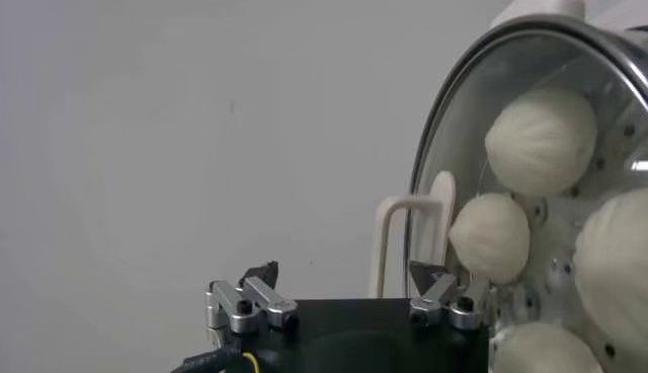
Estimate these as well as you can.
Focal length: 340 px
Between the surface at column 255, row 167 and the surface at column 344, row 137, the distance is 142 millimetres.
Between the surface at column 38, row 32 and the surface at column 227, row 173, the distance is 347 millimetres.
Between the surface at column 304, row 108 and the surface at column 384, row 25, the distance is 171 millimetres.
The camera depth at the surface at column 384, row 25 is 495 millimetres.
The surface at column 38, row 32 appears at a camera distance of 493 millimetres.
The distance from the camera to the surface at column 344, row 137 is 506 millimetres.
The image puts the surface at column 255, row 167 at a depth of 506 millimetres.
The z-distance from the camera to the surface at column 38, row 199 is 507 millimetres.
